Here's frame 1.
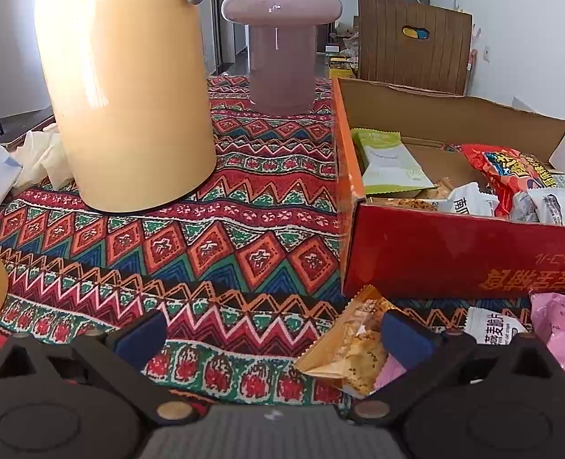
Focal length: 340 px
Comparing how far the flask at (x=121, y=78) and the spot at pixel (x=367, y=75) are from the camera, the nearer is the flask at (x=121, y=78).
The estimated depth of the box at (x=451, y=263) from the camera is 17 cm.
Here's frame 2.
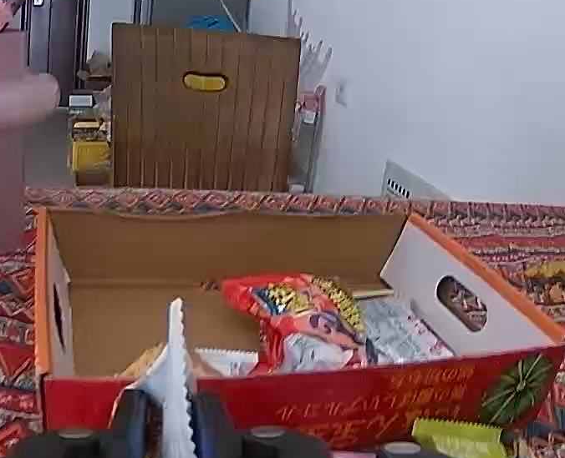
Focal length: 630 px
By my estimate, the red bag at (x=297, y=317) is 43 cm from the camera.
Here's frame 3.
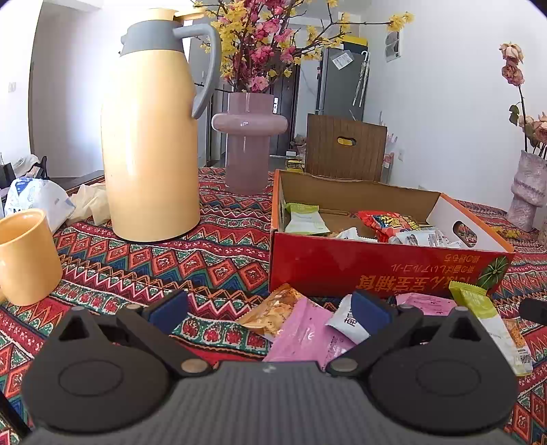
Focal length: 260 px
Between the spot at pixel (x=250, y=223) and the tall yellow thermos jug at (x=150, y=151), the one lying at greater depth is the spot at pixel (x=250, y=223).
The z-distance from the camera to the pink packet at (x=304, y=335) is 16 cm.
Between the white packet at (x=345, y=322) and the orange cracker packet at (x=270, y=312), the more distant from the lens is the orange cracker packet.
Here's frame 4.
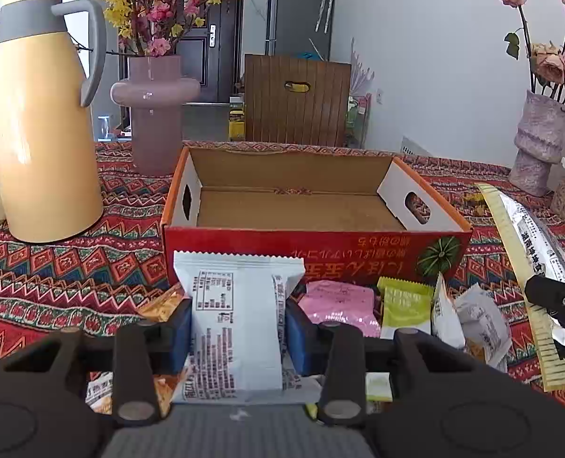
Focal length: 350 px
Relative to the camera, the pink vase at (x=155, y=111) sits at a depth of 51 cm.
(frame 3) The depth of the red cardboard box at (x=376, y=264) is 22 cm.
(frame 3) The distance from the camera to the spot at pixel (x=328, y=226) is 39 cm.
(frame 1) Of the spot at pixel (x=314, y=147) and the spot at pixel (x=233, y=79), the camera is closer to the spot at pixel (x=314, y=147).
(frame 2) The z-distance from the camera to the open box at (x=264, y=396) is 30 cm.
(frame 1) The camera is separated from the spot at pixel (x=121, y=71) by 19 cm.
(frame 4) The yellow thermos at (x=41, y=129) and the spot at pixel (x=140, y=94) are 21 cm apart.
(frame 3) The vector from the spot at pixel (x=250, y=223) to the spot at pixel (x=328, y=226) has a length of 12 cm.
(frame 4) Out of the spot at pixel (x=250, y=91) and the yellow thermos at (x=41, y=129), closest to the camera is the yellow thermos at (x=41, y=129).
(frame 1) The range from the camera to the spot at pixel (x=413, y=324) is 11 cm.
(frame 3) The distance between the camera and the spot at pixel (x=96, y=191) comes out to 35 cm.
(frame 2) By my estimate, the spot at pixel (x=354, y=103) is 199 cm from the camera.
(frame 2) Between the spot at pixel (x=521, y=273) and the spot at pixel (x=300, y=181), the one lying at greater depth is the spot at pixel (x=300, y=181).
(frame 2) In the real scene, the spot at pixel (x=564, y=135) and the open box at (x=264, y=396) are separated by 105 cm, point to point.
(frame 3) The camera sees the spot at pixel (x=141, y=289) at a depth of 23 cm.
